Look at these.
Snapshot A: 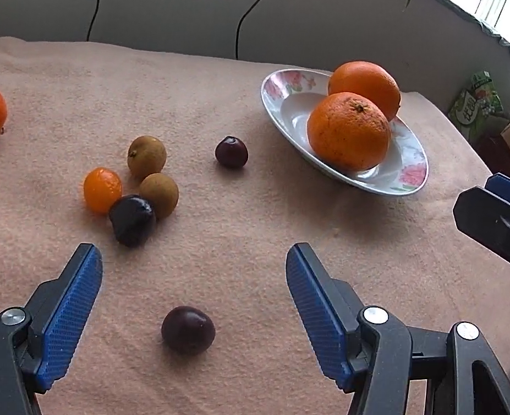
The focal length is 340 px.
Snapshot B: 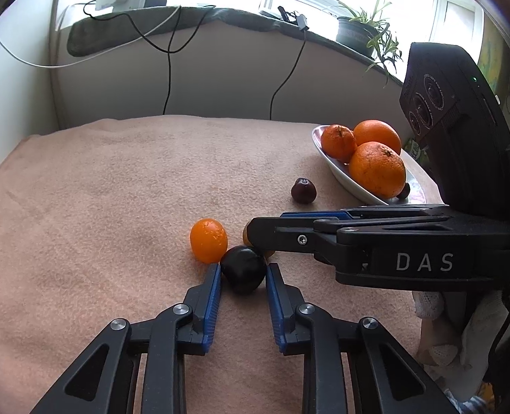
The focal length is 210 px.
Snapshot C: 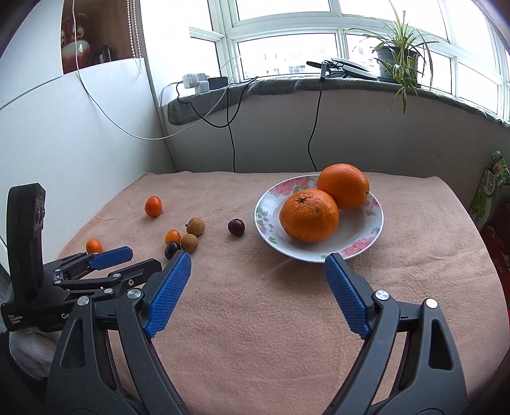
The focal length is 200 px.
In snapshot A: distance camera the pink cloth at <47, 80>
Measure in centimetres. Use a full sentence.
Seen from the camera, the pink cloth at <47, 80> lies at a depth of 25cm.

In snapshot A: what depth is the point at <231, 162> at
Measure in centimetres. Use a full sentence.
From the lens, the point at <231, 162> is about 25cm away.

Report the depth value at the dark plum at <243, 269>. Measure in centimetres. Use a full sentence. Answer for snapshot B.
The dark plum at <243, 269> sits 11cm from the camera.

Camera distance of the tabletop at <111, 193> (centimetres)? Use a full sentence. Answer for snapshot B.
Relative to the camera, the tabletop at <111, 193> sits at a depth of 15cm.

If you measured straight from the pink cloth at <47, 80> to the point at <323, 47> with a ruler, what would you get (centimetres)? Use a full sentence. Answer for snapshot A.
The real-world distance between the pink cloth at <47, 80> and the point at <323, 47> is approximately 49cm.

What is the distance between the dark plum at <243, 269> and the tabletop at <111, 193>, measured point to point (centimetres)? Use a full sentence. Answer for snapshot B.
A string stretched from the dark plum at <243, 269> to the tabletop at <111, 193> would measure 13cm.

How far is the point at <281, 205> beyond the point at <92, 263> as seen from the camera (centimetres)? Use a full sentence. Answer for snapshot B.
Seen from the camera, the point at <281, 205> lies further off than the point at <92, 263> by about 8cm.

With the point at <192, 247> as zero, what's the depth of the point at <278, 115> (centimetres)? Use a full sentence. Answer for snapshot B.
The distance from the camera to the point at <278, 115> minus the distance to the point at <192, 247> comes out to 35cm.

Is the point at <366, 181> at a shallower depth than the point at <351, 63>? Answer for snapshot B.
Yes

